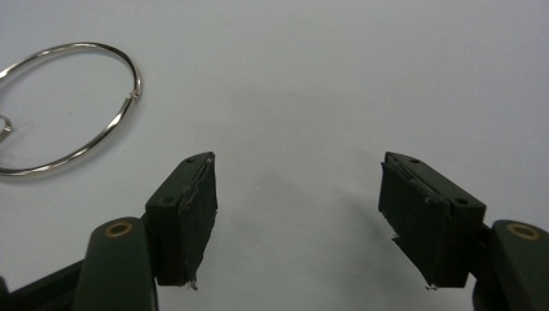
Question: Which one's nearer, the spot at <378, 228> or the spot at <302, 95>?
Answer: The spot at <378, 228>

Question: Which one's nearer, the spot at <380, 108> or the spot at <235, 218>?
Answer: The spot at <235, 218>

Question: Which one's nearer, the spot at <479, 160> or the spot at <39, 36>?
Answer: The spot at <479, 160>

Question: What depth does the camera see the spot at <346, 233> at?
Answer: 11.2 cm

